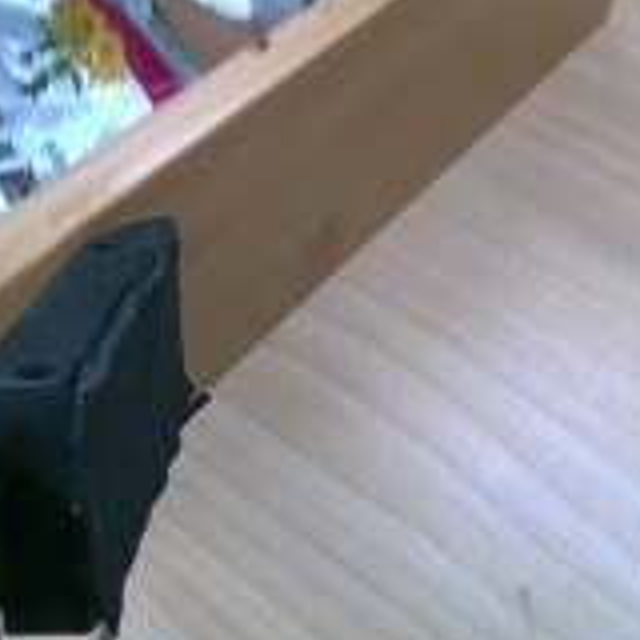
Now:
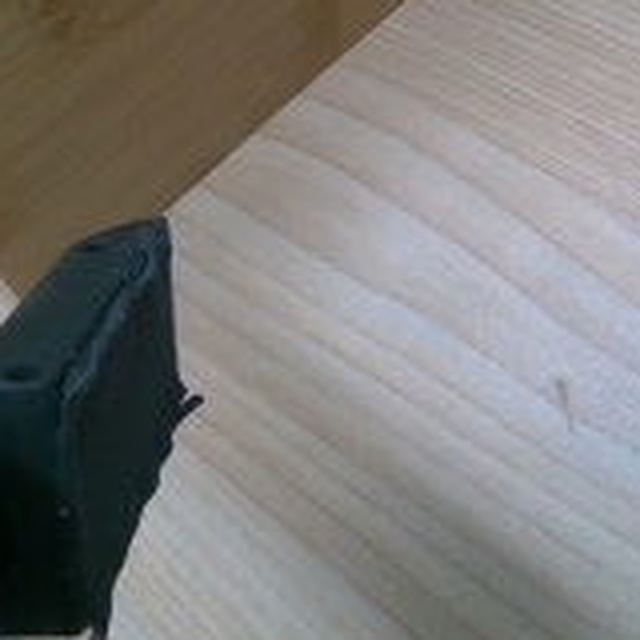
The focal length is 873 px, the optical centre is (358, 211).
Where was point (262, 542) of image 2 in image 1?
out of view
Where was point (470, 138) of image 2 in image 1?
[448, 354]
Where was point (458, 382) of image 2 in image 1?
[436, 587]
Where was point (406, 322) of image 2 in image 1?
[391, 529]
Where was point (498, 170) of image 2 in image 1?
[472, 385]
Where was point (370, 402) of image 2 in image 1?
[359, 605]
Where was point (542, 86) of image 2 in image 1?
[511, 306]
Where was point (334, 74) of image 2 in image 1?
[331, 287]
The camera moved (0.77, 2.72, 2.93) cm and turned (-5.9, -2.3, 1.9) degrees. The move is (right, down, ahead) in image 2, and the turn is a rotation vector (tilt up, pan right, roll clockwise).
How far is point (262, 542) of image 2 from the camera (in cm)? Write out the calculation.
In image 1: out of view, so can't triangulate
Estimated depth ≈ 14.0 cm
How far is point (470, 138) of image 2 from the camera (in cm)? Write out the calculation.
In image 1: (448, 354)
Lens distortion: small
With the camera's turn undone = (448, 354) rotated by (5.9, 2.3, -1.9) degrees = (486, 260)
Parallax in y = 260 - 138 = 122 px
Pixels from centre = 260 - 211 = 49 px
Depth = (focal length · move down - pixels from centre · move ahead) / parallax = (873 · 2.72 - 49 · 2.93) / 122 = (2374.56 - 143.57) / 122 = 2230.99 / 122 = 18.3 cm
